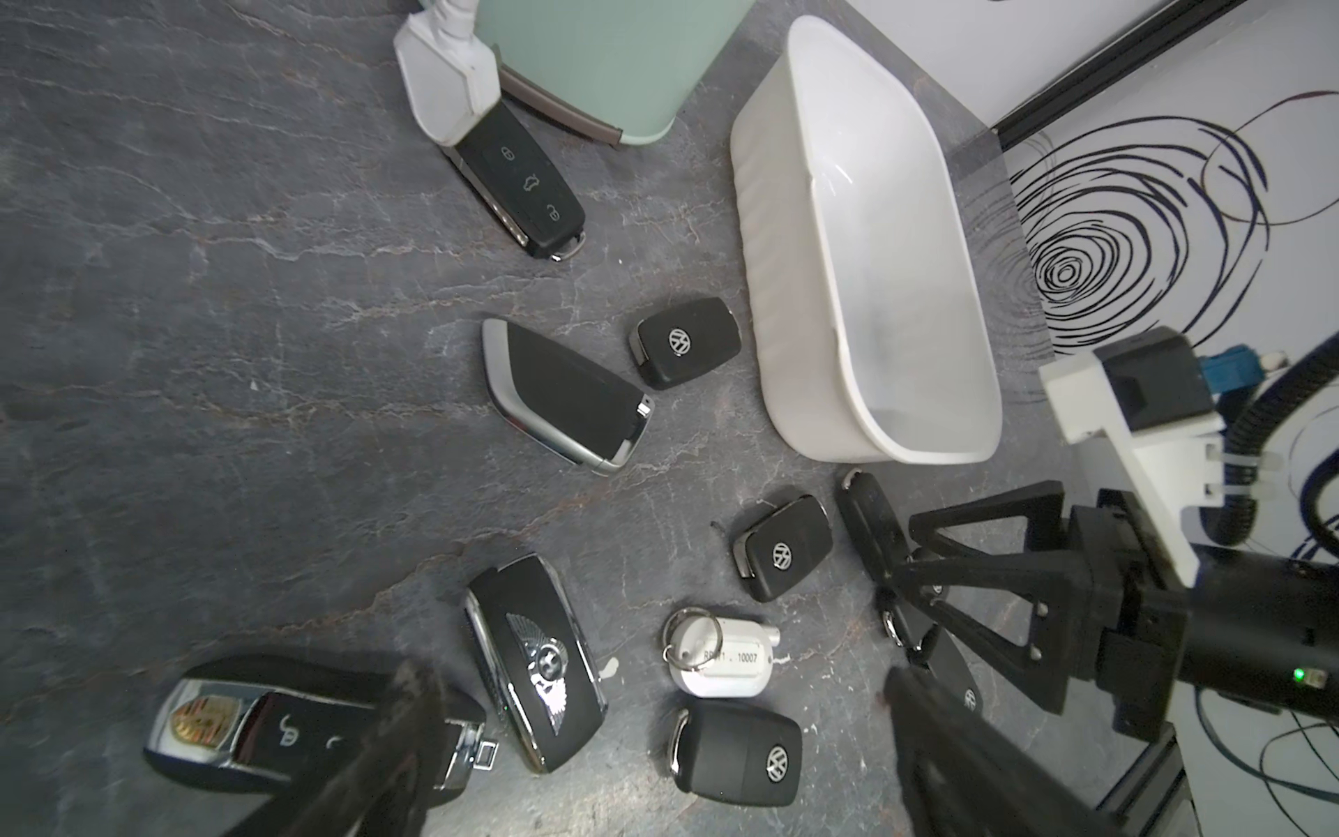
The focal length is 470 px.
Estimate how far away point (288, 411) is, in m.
0.149
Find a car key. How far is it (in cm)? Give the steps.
Pixel: (499, 158)
Endpoints: (493, 211), (553, 163)
Size in the image = sqrt((553 - 493)^2 + (211 - 163)^2) = 77 px
Physical size ≈ 3.4 cm
Depth = focal length * physical size / size in the image = 470 * 3.4 / 77 = 20.8 cm
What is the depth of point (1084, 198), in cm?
61.9
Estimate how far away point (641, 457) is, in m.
0.219
